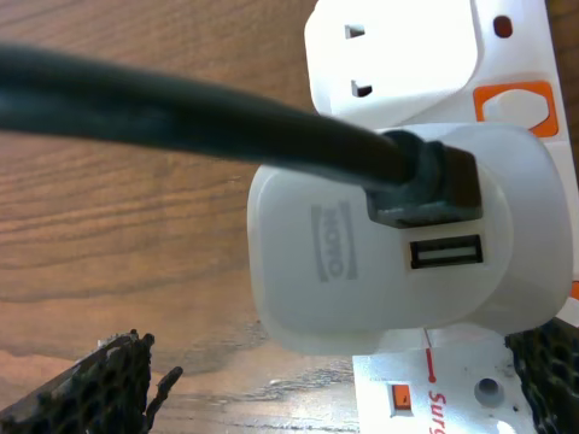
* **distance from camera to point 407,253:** 7.4 cm.
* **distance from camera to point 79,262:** 19.0 cm.
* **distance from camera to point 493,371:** 9.6 cm.
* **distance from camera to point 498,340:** 9.5 cm.
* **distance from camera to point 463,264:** 7.1 cm.
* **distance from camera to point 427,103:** 10.5 cm.
